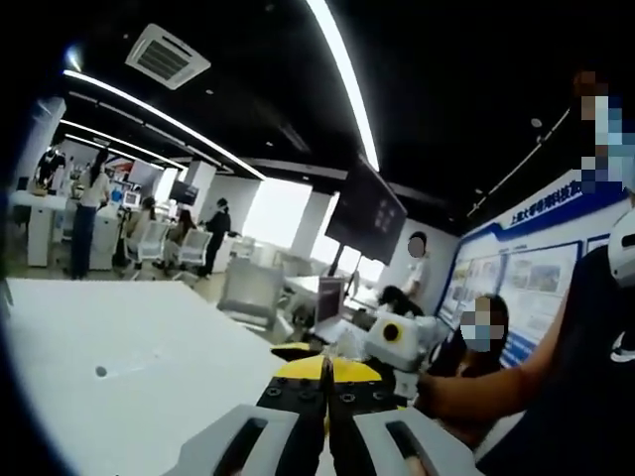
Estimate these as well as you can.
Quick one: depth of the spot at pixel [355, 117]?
Estimated at 1.68 metres.
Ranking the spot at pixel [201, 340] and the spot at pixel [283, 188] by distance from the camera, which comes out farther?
I'd go with the spot at pixel [283, 188].
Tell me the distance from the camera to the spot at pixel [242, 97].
It's 2.17 metres away.
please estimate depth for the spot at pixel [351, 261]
About 4.51 metres from the camera.
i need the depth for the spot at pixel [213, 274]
Depth: 3.69 metres.
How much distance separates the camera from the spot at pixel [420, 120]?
Somewhere near 1.85 metres.
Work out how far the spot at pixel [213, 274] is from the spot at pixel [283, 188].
About 2.94 metres.
